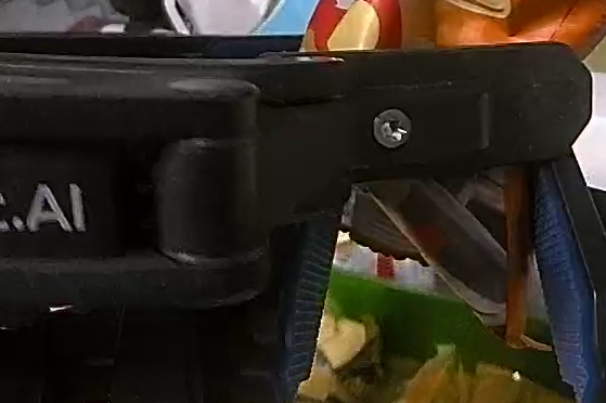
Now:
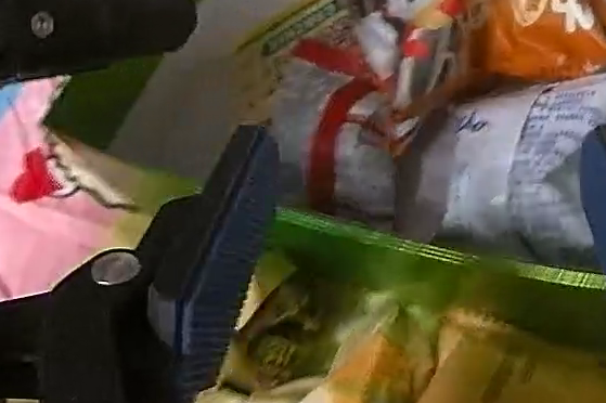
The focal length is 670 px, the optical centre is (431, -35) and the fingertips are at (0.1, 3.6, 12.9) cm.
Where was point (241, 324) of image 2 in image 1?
[328, 347]
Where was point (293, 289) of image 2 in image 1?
[376, 346]
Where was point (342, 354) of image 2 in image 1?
[412, 381]
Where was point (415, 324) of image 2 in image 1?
[459, 372]
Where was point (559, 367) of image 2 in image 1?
[554, 397]
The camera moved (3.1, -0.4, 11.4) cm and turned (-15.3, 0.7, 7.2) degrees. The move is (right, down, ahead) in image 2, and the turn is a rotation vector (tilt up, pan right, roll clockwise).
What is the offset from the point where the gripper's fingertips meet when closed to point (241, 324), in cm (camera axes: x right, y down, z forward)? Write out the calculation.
Same point in image 1: (328, 347)
Lens distortion: too large to triangulate
Depth ≈ 16.9 cm
Right of the camera ≈ -5.5 cm
Down from the camera ≈ 10.4 cm
From the fingertips = (right, down, depth) - fingertips = (-5.5, 10.4, 16.9) - (0.1, 3.6, 12.9) = (-5.6, 6.8, 4.0) cm
Between the fingers? no
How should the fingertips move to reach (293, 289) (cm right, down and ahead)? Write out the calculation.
Same point in image 1: (376, 346)
Lens distortion: too large to triangulate
Depth ≈ 18.9 cm
Right of the camera ≈ -4.3 cm
Down from the camera ≈ 10.1 cm
From the fingertips = (right, down, depth) - fingertips = (-4.3, 10.1, 18.9) - (0.1, 3.6, 12.9) = (-4.4, 6.5, 6.0) cm
Between the fingers? no
